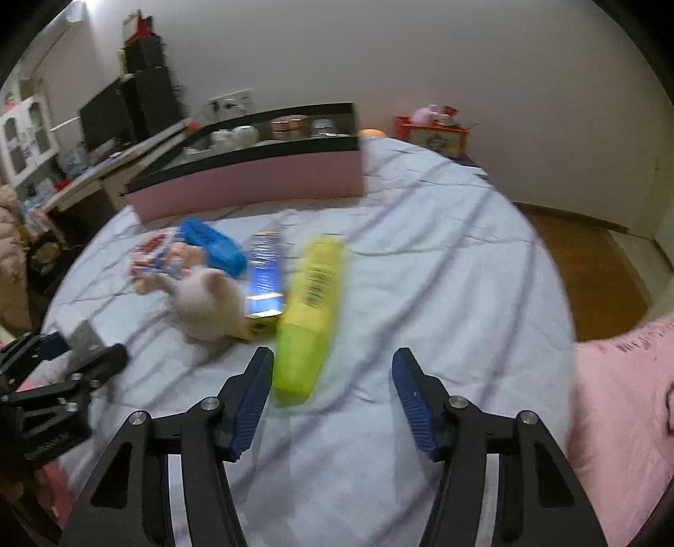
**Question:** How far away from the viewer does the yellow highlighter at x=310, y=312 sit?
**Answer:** 0.123 metres

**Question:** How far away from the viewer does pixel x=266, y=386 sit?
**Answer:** 0.101 metres

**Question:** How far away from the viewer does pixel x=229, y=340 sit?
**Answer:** 0.136 metres

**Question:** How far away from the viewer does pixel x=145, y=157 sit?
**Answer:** 0.780 metres

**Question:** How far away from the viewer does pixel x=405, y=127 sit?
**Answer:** 0.963 metres

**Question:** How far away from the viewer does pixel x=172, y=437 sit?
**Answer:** 0.059 metres

